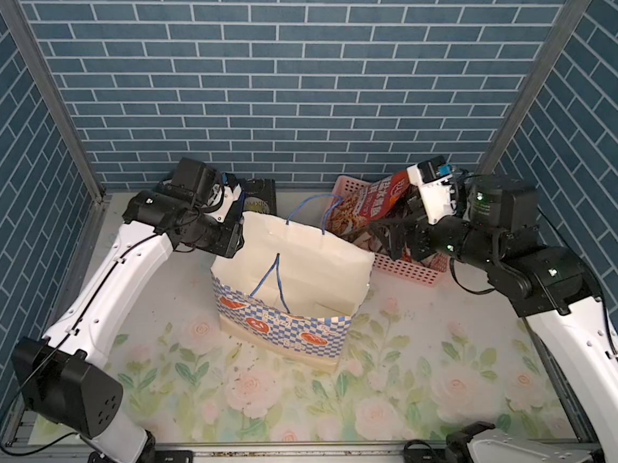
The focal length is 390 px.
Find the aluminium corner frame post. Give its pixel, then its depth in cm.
(38, 54), 92.0 cm
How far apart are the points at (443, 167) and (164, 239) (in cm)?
39.2
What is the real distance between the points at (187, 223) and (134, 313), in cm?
51.1
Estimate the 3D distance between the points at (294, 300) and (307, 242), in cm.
23.8
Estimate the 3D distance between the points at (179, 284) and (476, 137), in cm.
92.4
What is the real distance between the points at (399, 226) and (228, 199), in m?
0.309
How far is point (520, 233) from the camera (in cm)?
46.8
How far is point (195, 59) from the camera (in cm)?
94.8
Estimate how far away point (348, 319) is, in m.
0.672
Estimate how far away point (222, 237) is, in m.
0.697
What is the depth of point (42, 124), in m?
0.985
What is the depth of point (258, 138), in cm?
112.7
